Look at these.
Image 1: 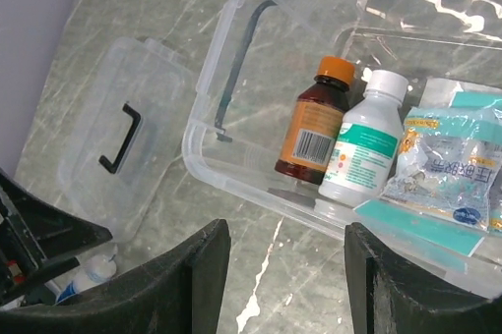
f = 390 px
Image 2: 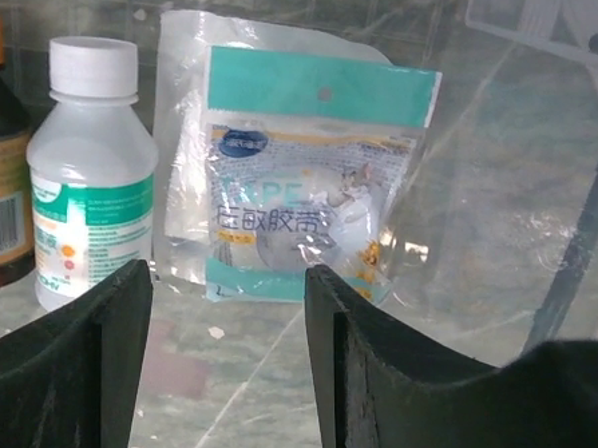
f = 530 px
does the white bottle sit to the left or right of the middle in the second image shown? left
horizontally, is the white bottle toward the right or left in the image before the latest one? right
